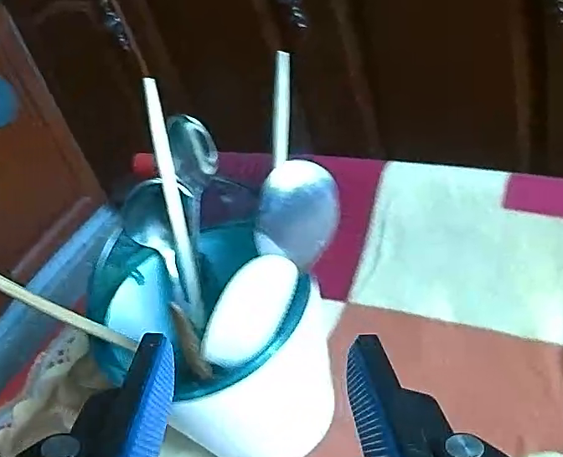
The patchwork cloth at pixel (541, 295) — depth? Answer in a sentence.
Answer: The distance from the camera to the patchwork cloth at pixel (541, 295) is 30.8 cm.
Checking: how far is the white spoon at pixel (256, 304) from my camera right now? Answer in a sentence.
Answer: From the viewpoint of this photo, the white spoon at pixel (256, 304) is 20.7 cm away.
Does the surface at (55, 254) appear deeper in the image than the surface at (360, 102)?
Answer: Yes
What is the depth value of the surface at (298, 419)? Answer in a sentence.
Answer: The distance between the lens and the surface at (298, 419) is 26.5 cm.
What's the 3D distance the patchwork cloth at pixel (541, 295) to the white spoon at pixel (256, 304)? Answer in a sentence.
Answer: As the crow flies, the patchwork cloth at pixel (541, 295) to the white spoon at pixel (256, 304) is 20.8 cm.
